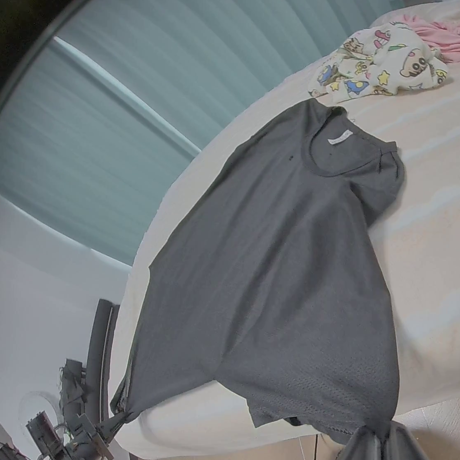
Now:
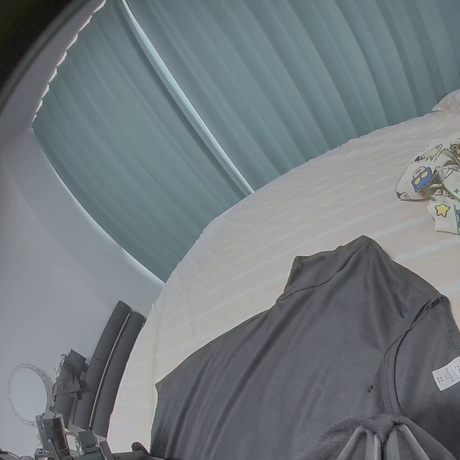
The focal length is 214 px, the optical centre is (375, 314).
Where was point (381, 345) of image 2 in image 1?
[284, 170]
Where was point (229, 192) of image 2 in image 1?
[180, 159]
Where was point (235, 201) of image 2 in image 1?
[188, 163]
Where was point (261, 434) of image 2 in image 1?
[204, 272]
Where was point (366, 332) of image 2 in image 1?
[275, 169]
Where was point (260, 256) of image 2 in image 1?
[209, 180]
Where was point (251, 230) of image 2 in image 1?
[201, 171]
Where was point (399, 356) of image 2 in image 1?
[294, 169]
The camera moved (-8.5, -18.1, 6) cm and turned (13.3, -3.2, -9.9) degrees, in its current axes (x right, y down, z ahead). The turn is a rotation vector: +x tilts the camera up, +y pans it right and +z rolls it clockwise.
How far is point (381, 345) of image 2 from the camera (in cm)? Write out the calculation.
Match in image 1: (284, 170)
Lens distortion: too large to triangulate
Estimated depth ≈ 22.7 cm
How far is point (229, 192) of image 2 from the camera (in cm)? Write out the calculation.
Match in image 1: (180, 159)
Lens distortion: too large to triangulate
Estimated depth ≈ 125.5 cm
